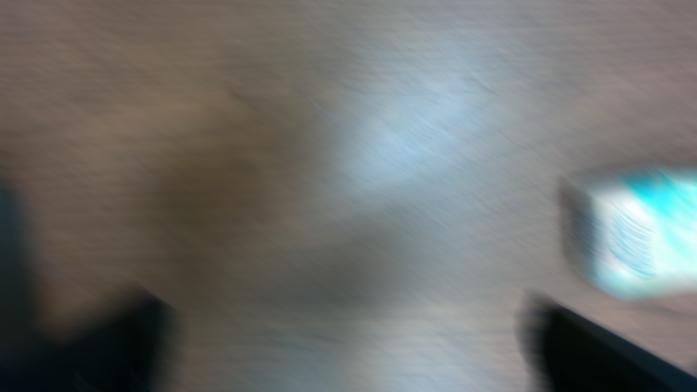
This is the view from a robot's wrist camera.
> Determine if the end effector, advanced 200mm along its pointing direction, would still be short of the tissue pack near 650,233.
No.
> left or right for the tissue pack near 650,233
Right.
